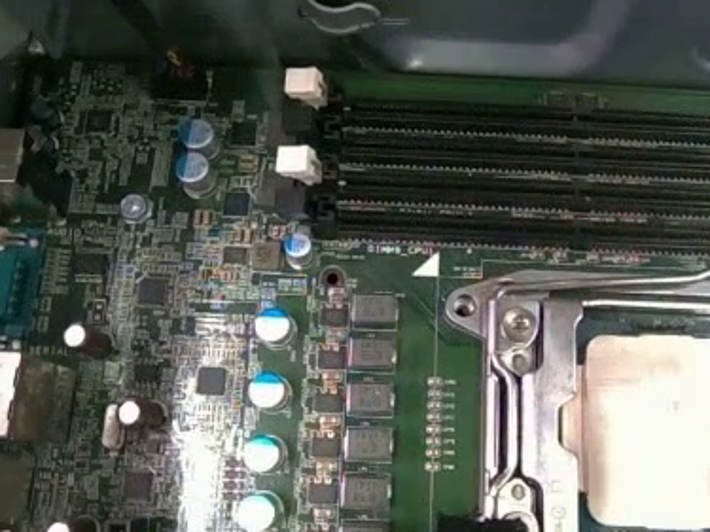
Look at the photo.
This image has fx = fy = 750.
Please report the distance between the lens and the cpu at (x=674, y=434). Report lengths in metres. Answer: approx. 0.165m
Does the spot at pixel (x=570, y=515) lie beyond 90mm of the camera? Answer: yep
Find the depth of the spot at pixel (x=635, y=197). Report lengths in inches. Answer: approx. 7.3in
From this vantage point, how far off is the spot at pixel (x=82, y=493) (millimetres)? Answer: approx. 178mm
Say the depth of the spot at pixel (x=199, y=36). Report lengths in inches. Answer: approx. 7.7in
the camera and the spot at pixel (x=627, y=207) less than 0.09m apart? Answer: nope
